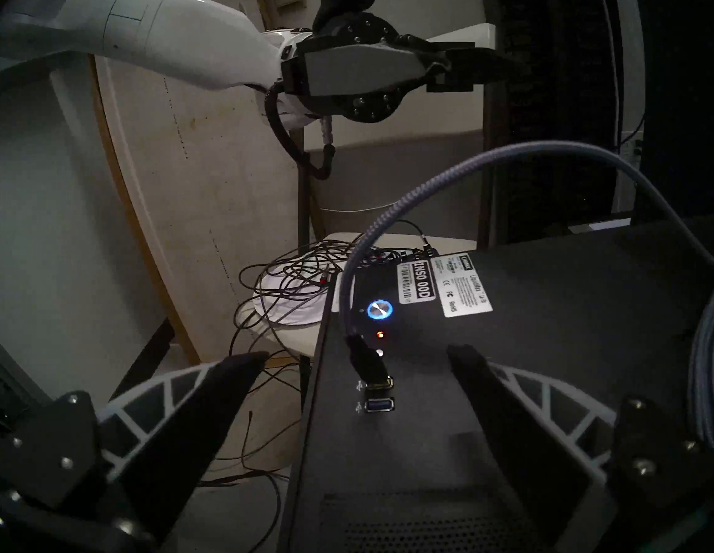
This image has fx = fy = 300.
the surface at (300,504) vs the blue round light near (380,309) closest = surface at (300,504)
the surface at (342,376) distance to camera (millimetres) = 173
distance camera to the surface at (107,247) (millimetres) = 1051
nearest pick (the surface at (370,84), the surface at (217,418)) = surface at (217,418)
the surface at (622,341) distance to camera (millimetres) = 143
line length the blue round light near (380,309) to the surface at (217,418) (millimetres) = 142
